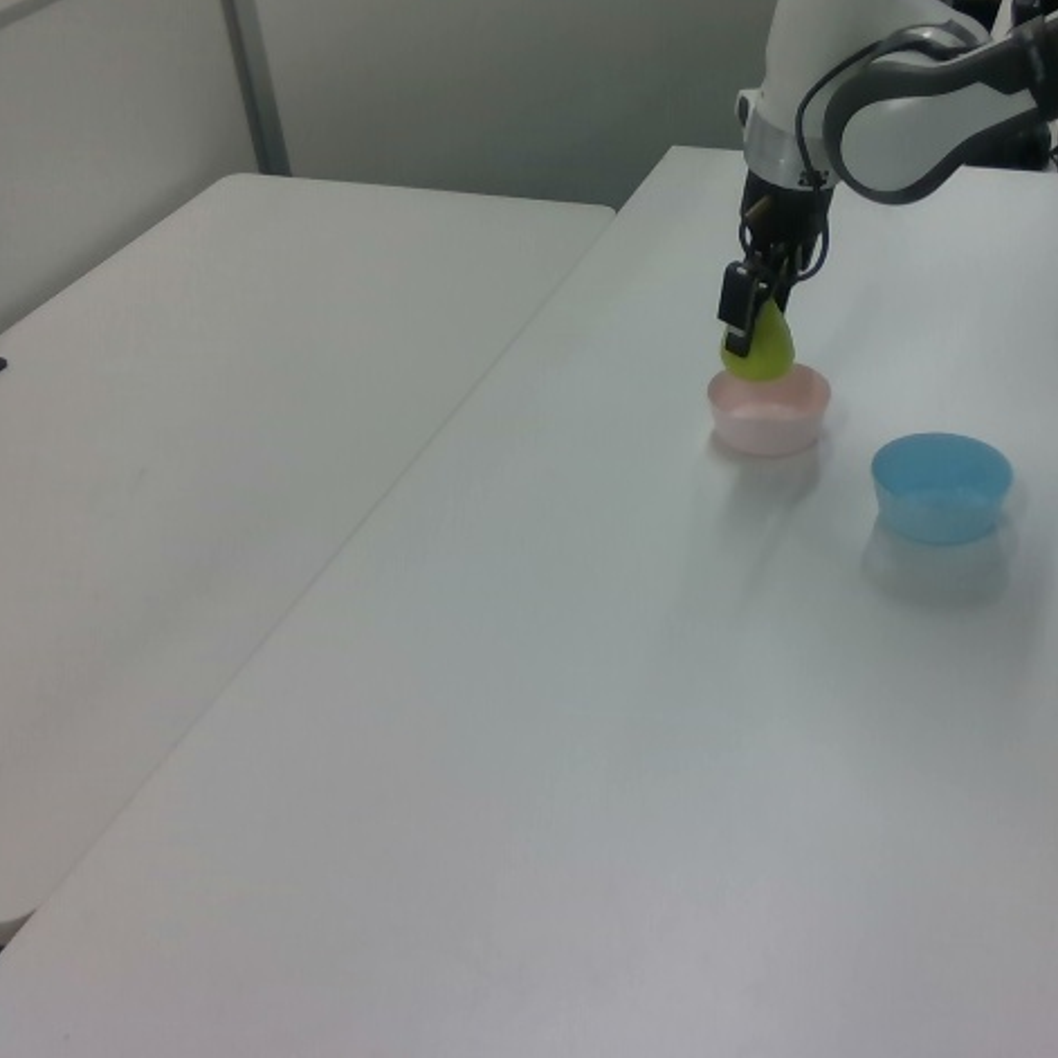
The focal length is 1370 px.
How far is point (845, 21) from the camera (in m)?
1.010
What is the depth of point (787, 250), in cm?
119.5
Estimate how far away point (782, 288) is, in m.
1.260
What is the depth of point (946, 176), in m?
0.972
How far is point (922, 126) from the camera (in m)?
0.944
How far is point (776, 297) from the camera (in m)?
1.270
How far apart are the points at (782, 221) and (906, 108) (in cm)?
20.6
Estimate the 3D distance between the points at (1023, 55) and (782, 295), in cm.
38.9
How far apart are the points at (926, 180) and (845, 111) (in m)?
0.076
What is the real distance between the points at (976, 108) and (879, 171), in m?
0.077
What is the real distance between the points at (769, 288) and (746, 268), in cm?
4.2
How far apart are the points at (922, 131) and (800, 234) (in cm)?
21.1
